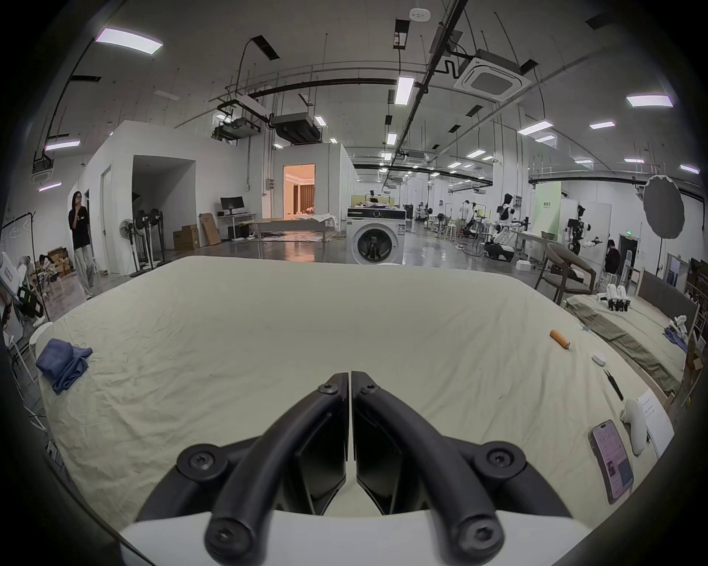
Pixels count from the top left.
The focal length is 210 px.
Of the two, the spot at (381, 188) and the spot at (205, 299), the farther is the spot at (381, 188).
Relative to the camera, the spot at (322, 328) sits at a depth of 1.6 feet.
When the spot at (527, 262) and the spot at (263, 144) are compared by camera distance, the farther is the spot at (263, 144).
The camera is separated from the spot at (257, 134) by 16.9 feet.
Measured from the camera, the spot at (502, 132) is 14.8 feet away.
